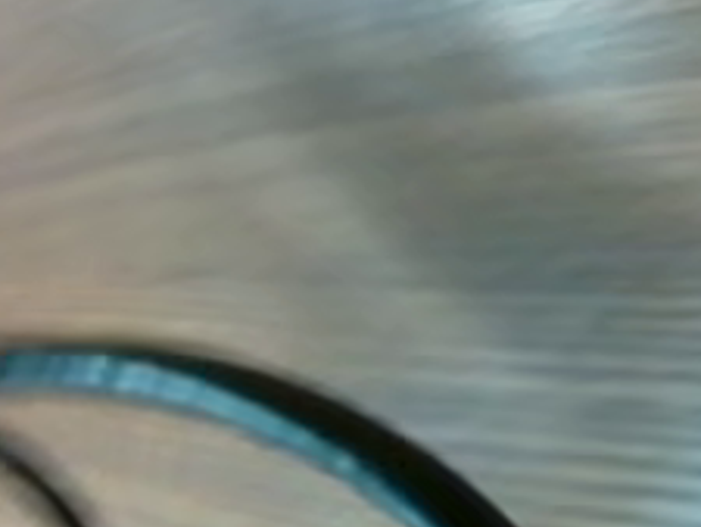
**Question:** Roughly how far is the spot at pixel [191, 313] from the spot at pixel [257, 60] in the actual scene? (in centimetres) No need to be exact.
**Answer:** 10 cm

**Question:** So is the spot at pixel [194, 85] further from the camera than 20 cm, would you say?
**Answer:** yes

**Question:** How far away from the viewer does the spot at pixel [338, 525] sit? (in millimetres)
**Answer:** 341 mm

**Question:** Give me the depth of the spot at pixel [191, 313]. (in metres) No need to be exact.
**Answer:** 0.34 m

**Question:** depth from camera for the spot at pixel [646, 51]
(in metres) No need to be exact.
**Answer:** 0.20 m

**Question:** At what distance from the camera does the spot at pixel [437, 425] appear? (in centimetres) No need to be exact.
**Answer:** 29 cm

